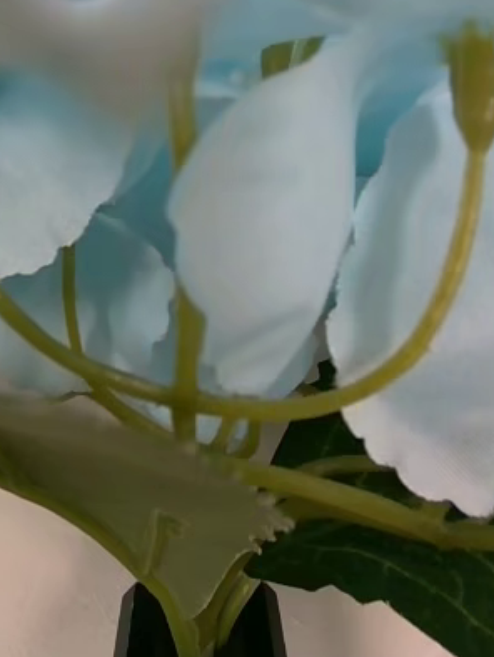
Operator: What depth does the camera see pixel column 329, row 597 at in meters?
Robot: 0.117 metres
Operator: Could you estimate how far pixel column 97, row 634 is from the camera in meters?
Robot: 0.118 metres
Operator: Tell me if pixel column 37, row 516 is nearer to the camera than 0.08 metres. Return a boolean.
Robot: false
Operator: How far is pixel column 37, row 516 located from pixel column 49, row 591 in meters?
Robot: 0.014 metres
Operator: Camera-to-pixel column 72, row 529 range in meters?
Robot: 0.117 metres
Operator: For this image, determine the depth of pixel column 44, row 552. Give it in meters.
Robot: 0.117 metres
